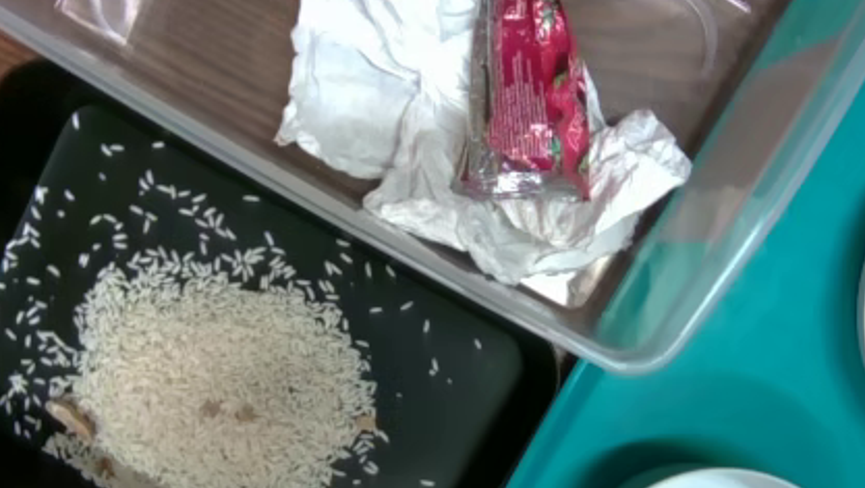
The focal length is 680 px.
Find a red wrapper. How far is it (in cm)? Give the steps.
Position in the image: (525, 63)
Opposite edges: (471, 84), (585, 89)
Size in pixels = √((585 − 471)² + (89 − 84)²) = 114 px
Actual size ≈ 4.5 cm
Depth = focal length × actual size / size in pixels = 680 × 4.5 / 114 = 26.8 cm
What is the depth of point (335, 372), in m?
0.32
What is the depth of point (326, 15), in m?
0.29
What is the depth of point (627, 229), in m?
0.29
